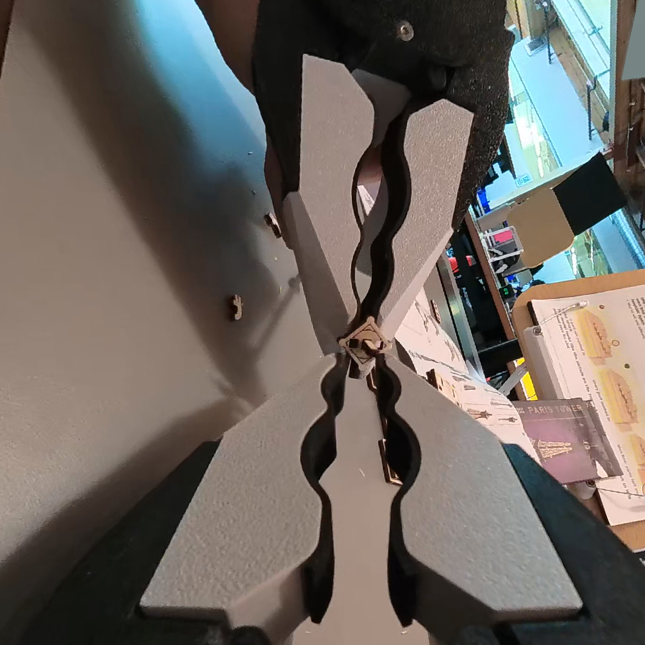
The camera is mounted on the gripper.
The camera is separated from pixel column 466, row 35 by 17 centimetres.
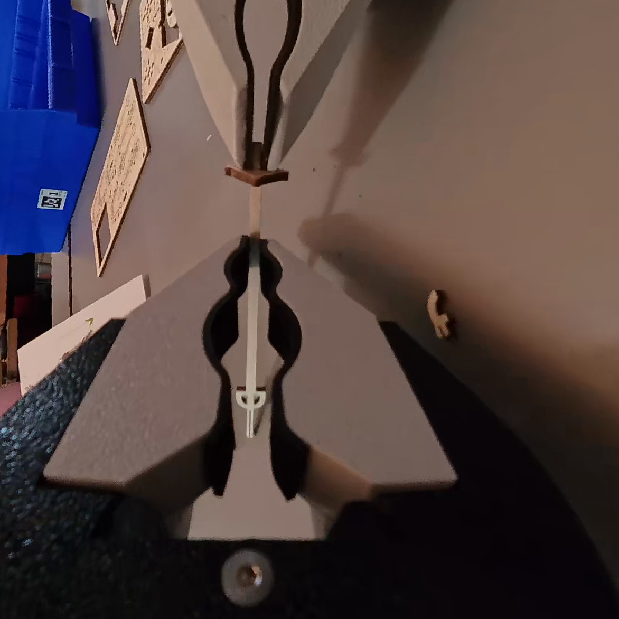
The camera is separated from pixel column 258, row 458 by 18 centimetres.
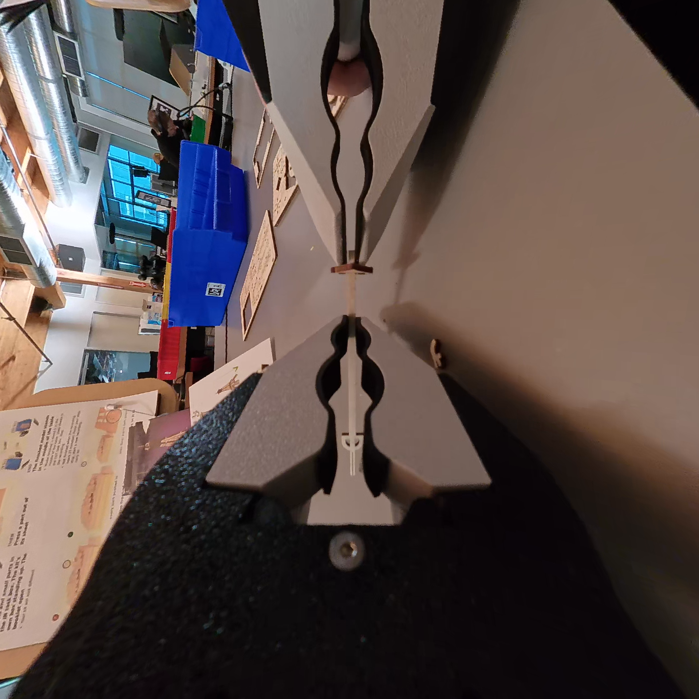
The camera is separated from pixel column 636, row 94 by 7 centimetres.
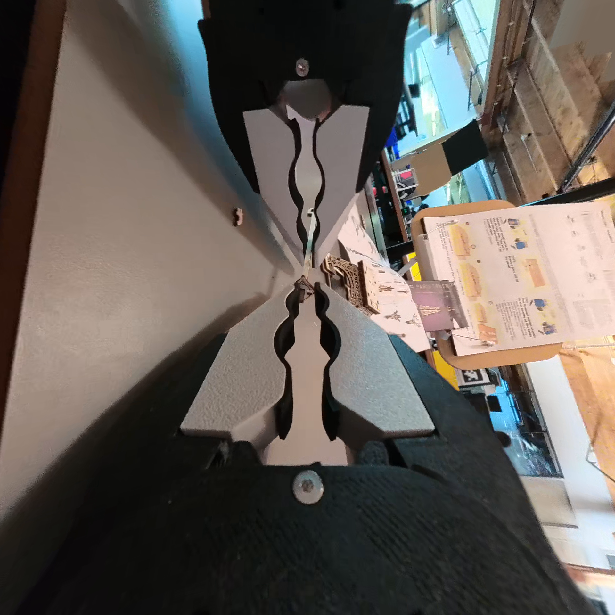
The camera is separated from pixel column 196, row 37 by 16 centimetres.
